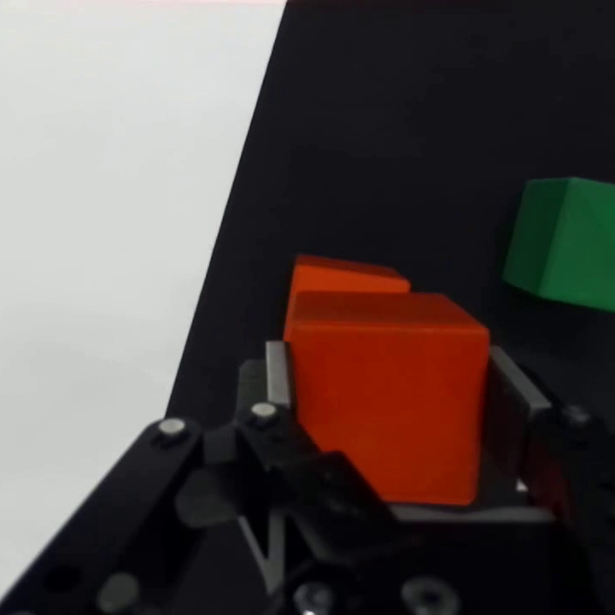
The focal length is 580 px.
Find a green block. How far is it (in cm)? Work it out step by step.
Pixel: (596, 236)
Edges: (584, 305), (607, 184)
Size in the image = √((607 − 584)² + (305 − 184)²) = 123 px
Physical size ≈ 4.9 cm
Depth = focal length × physical size ÷ size in the image = 580 × 4.9 ÷ 123 = 23.1 cm
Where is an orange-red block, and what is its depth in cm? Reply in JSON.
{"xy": [388, 348], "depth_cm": 15.8}
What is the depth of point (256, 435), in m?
0.117
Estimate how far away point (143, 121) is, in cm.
29.1
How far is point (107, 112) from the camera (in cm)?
29.1
